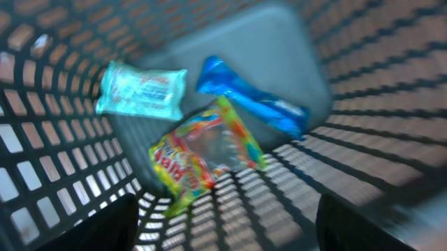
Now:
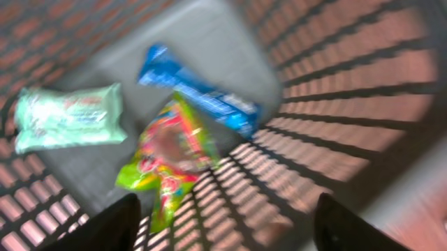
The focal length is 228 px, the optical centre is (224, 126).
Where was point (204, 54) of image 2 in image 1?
[265, 57]
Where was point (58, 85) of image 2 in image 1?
[135, 63]
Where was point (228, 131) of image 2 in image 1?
[273, 132]
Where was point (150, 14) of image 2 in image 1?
[226, 15]
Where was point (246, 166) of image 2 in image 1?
[289, 163]
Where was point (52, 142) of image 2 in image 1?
[123, 110]
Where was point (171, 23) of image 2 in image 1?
[241, 25]
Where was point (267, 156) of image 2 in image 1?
[310, 157]
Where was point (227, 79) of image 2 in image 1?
[281, 83]
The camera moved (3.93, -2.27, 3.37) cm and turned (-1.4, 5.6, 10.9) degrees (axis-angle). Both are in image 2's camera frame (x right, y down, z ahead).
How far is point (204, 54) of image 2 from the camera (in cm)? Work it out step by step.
Match in image 1: (265, 57)
Lens distortion: small
Without the rotation = (265, 57) rotated by (1.4, -5.6, -10.9) degrees = (228, 47)
Shift in x = 228 − 204 = 24 px
Pixels from centre = 228 − 224 = 4 px
Depth = (focal length × move right − pixels from centre × move ahead) / shift = (228 × 3.93 − 4 × 3.37) / 24 = (896.04 − 13.48) / 24 = 882.56 / 24 = 36.8 cm
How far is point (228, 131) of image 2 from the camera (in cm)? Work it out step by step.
Match in image 1: (273, 132)
Lens distortion: small
Without the rotation = (273, 132) rotated by (1.4, -5.6, -10.9) degrees = (250, 119)
Shift in x = 250 − 228 = 22 px
Pixels from centre = 250 − 224 = 26 px
Depth = (focal length × move right − pixels from centre × move ahead) / shift = (228 × 3.93 − 26 × 3.37) / 22 = (896.04 − 87.62) / 22 = 808.42 / 22 = 36.7 cm
